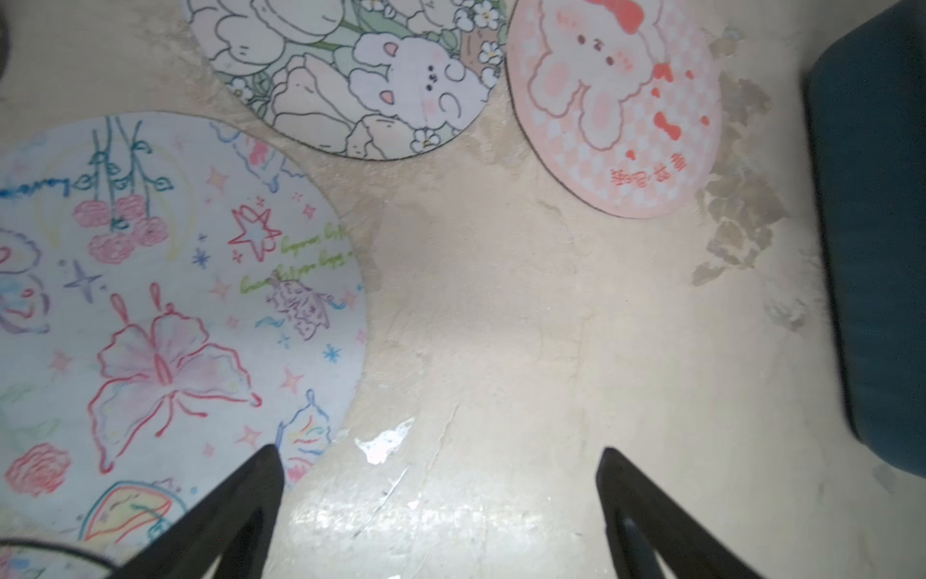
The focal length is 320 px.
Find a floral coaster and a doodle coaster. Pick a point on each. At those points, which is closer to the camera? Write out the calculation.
Floral coaster: pixel (371, 79), depth ≈ 17.5 cm
Doodle coaster: pixel (612, 75), depth ≈ 21.8 cm
Depths: 17.5 < 21.8
Answer: floral coaster
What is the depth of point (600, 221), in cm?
21.1
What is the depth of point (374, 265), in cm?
17.2
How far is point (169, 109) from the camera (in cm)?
15.1
